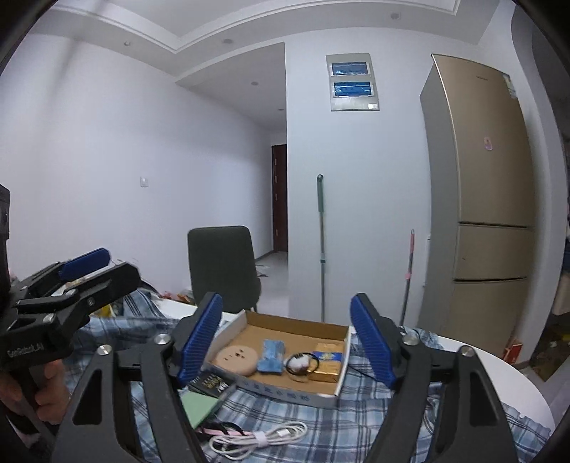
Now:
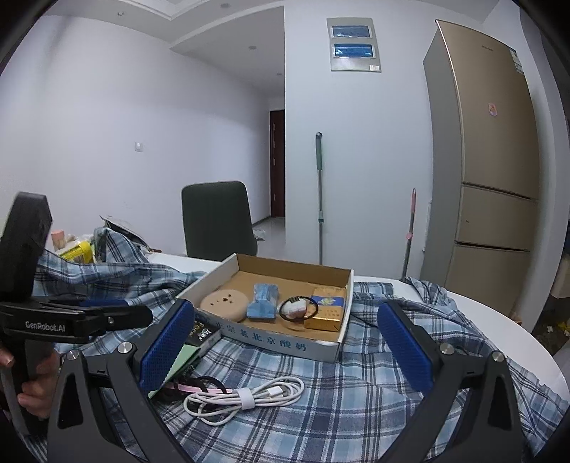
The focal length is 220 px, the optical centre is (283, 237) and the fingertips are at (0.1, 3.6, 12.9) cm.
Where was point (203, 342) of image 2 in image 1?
[221, 393]
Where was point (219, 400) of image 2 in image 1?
[239, 441]
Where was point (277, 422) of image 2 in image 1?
[286, 456]
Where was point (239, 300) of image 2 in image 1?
[250, 356]
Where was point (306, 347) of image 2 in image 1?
[309, 398]
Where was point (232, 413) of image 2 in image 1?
[250, 450]
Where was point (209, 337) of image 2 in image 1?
[226, 389]
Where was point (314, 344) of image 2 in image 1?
[316, 396]
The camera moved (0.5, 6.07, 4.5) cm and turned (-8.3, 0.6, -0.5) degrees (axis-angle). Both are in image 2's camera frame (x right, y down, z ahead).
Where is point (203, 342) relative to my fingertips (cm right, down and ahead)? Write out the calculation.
In image 1: (221, 393)
Lens distortion: too large to triangulate
Estimated depth: about 24.1 cm
Right of the camera: about -10.1 cm
Down from the camera: about 13.1 cm
Offset = (right, down, depth) - fingertips = (-10.1, 13.1, 24.1) - (0.1, 3.6, 12.9) = (-10.2, 9.5, 11.2) cm
Would the fingertips close on that exact spot? no
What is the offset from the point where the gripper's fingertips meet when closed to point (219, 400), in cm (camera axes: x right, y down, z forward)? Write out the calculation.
In image 1: (239, 441)
Lens distortion: too large to triangulate
Estimated depth: about 16.1 cm
Right of the camera: about -6.2 cm
Down from the camera: about 15.7 cm
Offset = (right, down, depth) - fingertips = (-6.2, 15.7, 16.1) - (0.1, 3.6, 12.9) = (-6.3, 12.1, 3.2) cm
Would the fingertips close on that exact spot? no
